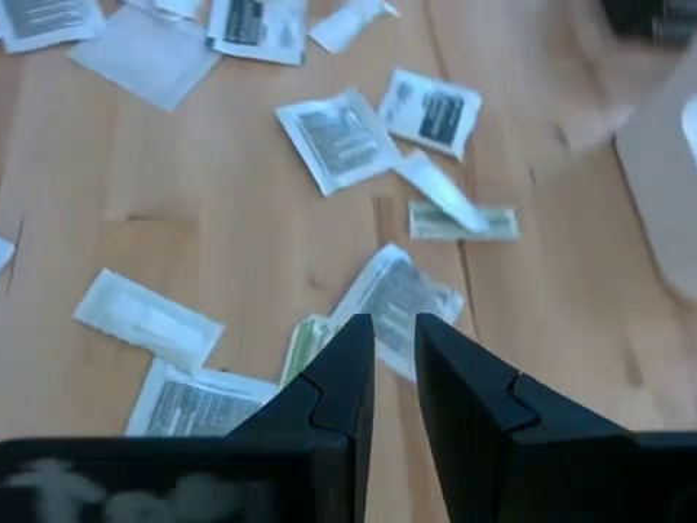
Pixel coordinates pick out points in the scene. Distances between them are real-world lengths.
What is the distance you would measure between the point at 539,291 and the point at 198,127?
0.200m

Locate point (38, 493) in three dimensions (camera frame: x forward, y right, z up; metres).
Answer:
(0.037, -0.024, -0.018)

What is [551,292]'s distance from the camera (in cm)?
24.9

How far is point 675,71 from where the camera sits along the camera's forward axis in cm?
24.7

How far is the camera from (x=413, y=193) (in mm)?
257

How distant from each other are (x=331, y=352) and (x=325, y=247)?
155 millimetres

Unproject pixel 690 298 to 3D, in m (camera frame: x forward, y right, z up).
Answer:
(0.259, 0.192, -0.021)

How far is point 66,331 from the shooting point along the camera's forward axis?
201 mm

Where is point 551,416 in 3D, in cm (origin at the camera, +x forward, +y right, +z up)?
(6.1, 2.6, -2.0)

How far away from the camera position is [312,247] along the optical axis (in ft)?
0.774

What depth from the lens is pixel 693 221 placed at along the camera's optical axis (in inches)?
9.41

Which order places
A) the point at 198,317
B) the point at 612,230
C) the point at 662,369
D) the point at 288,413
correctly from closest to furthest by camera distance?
the point at 288,413 → the point at 198,317 → the point at 662,369 → the point at 612,230

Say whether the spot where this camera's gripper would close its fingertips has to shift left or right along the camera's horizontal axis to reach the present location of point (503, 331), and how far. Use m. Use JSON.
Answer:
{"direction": "right", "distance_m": 0.065}

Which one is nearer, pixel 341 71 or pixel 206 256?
pixel 206 256

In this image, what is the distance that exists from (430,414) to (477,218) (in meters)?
0.181

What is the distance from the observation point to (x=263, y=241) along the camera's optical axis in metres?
0.233

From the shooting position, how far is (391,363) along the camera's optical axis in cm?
21.9

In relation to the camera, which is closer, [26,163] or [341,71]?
[26,163]

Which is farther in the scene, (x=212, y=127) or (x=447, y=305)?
(x=212, y=127)

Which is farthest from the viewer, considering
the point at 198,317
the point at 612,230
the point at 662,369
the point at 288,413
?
the point at 612,230

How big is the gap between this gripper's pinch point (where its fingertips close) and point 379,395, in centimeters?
11.3

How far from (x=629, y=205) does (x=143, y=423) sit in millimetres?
286

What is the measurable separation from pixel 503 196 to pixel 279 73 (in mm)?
147

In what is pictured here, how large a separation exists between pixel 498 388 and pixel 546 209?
225mm

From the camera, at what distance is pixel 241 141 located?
25.2 centimetres

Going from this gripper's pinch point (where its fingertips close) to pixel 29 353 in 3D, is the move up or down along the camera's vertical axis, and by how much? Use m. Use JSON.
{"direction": "down", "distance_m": 0.020}

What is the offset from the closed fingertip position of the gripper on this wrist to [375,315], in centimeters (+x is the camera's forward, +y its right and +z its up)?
(11.6, 0.0, -0.8)
